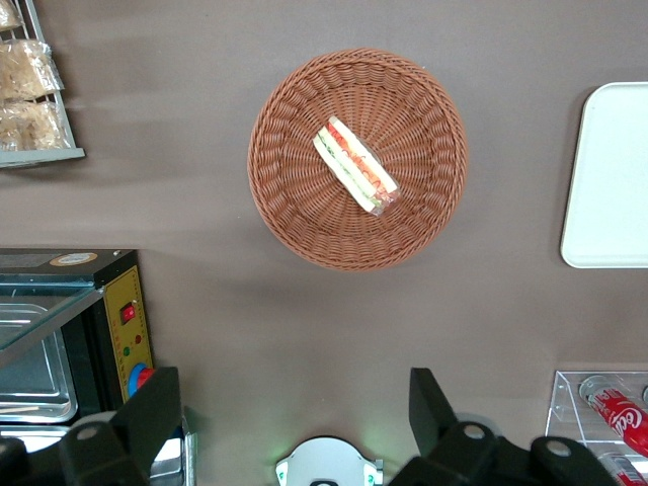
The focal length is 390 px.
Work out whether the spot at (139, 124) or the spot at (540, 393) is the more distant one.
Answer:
spot at (540, 393)
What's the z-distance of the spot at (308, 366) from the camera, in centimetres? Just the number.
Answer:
68.3
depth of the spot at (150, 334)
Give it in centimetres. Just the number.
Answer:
67.8
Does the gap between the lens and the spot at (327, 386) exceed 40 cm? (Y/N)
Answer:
Y
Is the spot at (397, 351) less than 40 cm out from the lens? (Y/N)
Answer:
N
